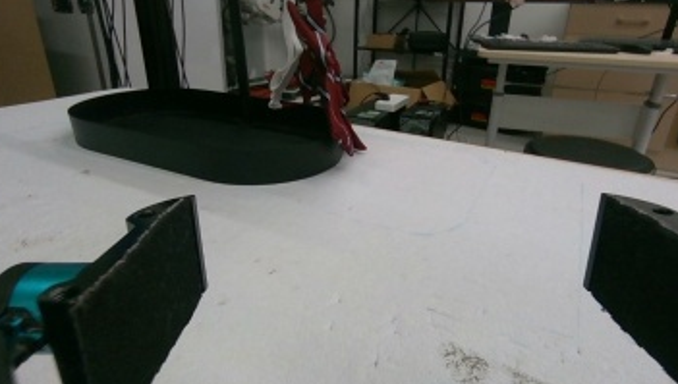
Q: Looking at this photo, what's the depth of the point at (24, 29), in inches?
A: Looks like 70.1 in.
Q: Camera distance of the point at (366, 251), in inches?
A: About 9.7 in.
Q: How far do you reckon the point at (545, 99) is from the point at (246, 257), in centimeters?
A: That's roughly 184.0 cm.
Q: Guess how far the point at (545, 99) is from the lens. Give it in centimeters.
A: That's 176.5 cm.
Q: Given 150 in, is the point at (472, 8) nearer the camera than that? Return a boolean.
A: true
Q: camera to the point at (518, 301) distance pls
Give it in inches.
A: Approximately 8.0 in.
